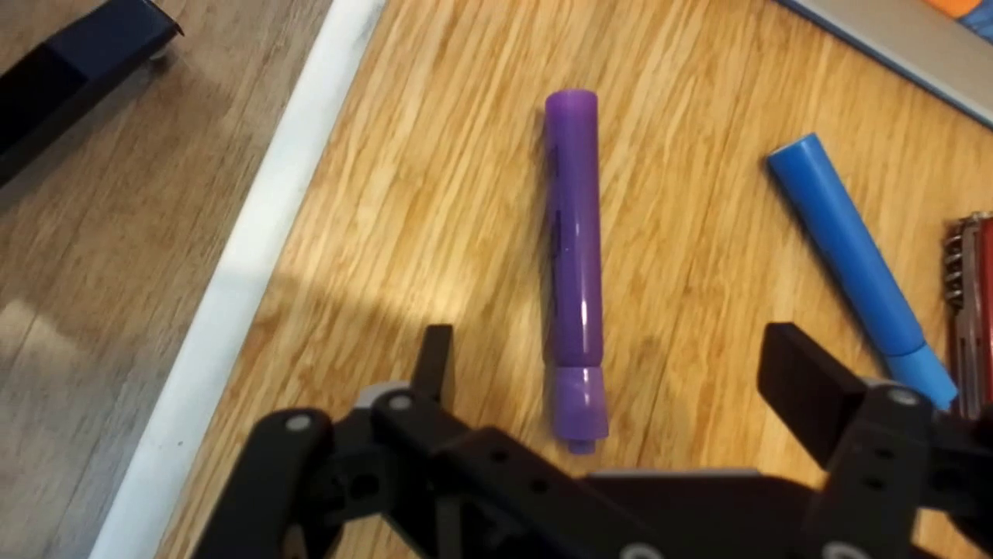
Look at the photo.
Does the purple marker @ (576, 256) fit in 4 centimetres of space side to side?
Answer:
yes
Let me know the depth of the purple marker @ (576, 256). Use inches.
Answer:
7.4 inches
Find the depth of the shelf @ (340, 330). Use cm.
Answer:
18.3 centimetres
